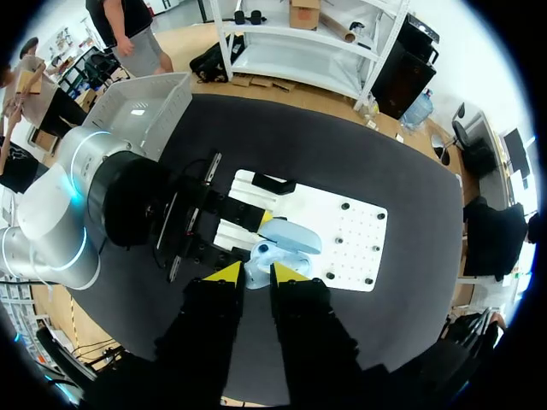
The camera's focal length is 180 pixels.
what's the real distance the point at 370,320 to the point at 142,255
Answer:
17.9 in
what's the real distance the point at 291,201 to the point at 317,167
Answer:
3.3 in
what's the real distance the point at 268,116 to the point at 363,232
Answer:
11.5 in
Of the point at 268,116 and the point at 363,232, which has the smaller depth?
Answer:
the point at 363,232
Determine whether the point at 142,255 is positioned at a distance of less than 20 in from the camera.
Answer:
yes
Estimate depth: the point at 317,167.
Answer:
12.5 in
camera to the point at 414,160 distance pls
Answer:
12.8 in
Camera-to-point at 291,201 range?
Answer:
11.7 in
